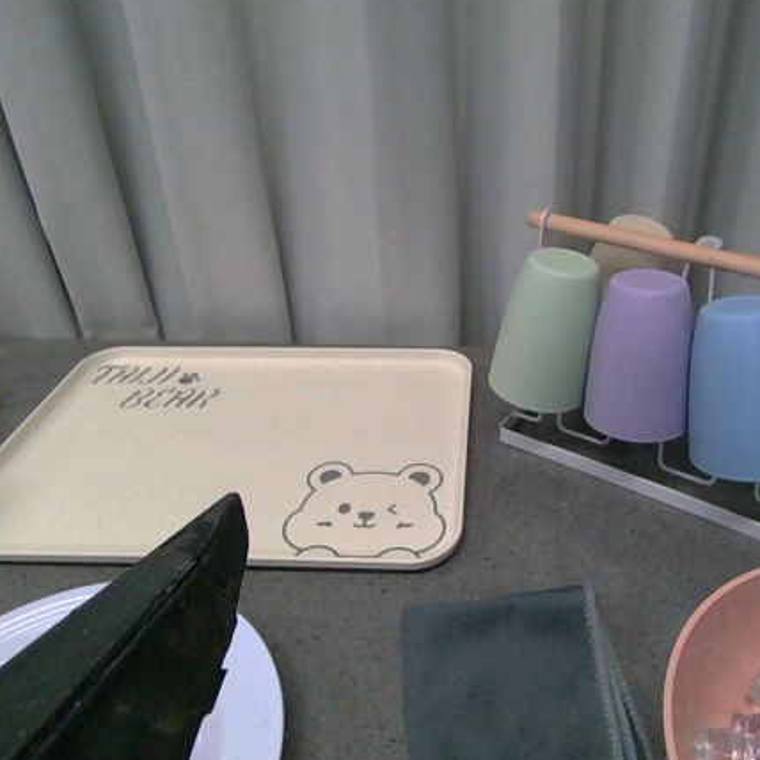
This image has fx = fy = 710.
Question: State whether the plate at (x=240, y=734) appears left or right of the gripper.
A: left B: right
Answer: A

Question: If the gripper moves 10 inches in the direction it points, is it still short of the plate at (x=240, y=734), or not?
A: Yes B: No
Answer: B

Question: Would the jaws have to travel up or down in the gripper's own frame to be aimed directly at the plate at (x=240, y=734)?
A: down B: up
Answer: A

